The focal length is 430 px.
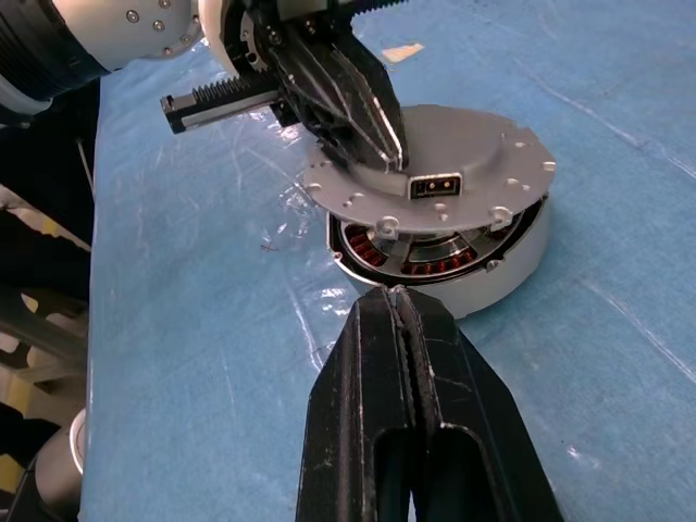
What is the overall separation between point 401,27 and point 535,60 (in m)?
0.130

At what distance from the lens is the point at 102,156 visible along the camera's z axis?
16.47 inches

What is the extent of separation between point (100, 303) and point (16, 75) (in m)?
0.138

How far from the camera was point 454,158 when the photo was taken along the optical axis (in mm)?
140

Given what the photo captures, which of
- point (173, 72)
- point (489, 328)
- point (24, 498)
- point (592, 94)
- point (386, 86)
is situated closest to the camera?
point (386, 86)

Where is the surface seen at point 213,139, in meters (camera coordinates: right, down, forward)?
(-0.107, -0.102, 0.347)

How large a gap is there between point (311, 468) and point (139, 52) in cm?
20.7

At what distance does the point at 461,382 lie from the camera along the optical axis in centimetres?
6.5

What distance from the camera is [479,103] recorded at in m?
0.252

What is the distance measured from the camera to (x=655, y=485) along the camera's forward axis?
4.85 inches

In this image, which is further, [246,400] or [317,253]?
[317,253]

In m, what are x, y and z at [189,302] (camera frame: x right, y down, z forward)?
(-0.087, 0.022, 0.240)

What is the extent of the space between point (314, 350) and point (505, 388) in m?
0.132

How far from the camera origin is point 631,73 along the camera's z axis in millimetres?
225

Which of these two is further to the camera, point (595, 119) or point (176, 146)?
point (176, 146)

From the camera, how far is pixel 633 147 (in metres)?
0.196

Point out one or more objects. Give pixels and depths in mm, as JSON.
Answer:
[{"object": "motor housing", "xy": [479, 266], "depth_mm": 149}, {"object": "spoked rotor", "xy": [457, 163], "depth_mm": 138}]

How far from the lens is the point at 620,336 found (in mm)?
150
